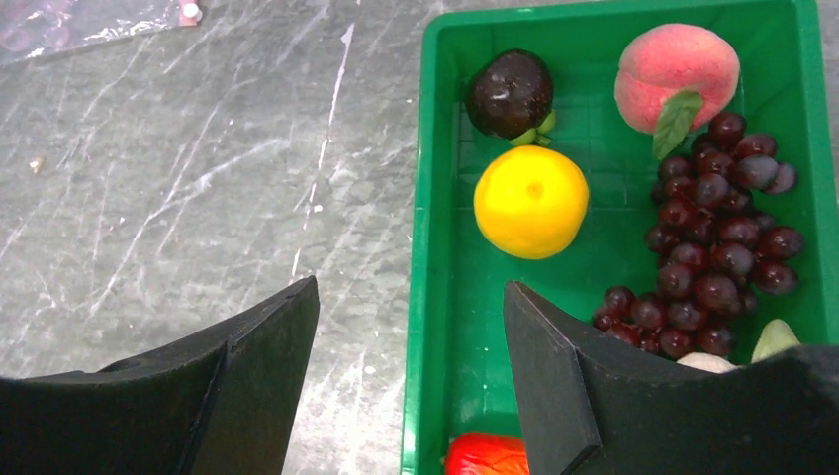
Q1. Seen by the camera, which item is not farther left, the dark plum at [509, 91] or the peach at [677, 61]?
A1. the peach

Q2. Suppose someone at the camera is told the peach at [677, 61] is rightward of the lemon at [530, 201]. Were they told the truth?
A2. yes

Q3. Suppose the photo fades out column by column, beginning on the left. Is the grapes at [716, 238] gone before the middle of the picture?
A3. no

